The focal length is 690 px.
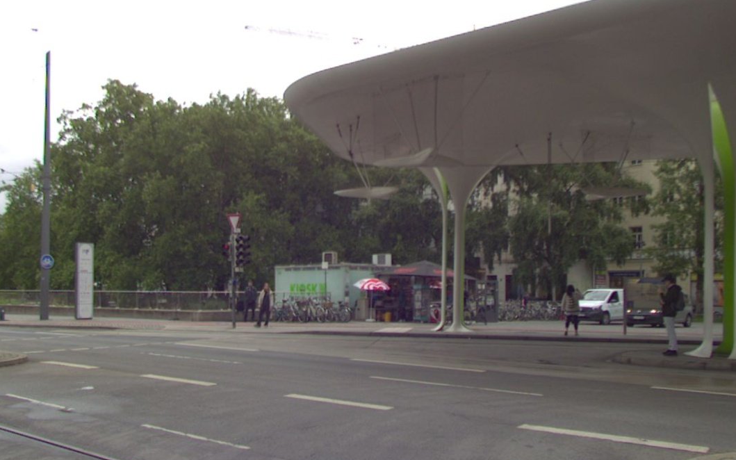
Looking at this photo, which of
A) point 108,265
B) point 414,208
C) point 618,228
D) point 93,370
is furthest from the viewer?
point 108,265

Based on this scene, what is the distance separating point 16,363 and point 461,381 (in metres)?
7.71

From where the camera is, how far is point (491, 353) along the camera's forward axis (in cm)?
1796

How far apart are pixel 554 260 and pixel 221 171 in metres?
31.0

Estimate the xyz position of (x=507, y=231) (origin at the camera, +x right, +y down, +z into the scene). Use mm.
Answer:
(10699, 169, 55401)

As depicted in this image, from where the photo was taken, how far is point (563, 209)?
49.6 metres

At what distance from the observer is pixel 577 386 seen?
10988mm

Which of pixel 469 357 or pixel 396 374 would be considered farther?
pixel 469 357

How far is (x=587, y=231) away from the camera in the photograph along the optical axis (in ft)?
164

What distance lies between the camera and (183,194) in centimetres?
6749

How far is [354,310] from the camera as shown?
35978mm

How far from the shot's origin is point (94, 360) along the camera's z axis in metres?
12.8

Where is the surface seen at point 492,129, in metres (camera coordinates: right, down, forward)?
(4.00, -3.17, 23.43)

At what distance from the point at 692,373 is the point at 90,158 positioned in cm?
7025

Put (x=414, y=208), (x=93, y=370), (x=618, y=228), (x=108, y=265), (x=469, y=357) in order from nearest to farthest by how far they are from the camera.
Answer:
(x=93, y=370) → (x=469, y=357) → (x=618, y=228) → (x=414, y=208) → (x=108, y=265)

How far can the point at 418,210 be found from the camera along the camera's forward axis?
2292 inches

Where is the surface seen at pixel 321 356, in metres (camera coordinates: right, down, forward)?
(-1.08, 2.81, 15.62)

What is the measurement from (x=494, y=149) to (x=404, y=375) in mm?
14002

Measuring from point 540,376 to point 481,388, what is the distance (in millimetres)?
2701

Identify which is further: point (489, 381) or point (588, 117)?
point (588, 117)

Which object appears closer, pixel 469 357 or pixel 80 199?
pixel 469 357

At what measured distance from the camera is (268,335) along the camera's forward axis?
2350 centimetres

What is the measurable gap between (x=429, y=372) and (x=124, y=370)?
535 centimetres
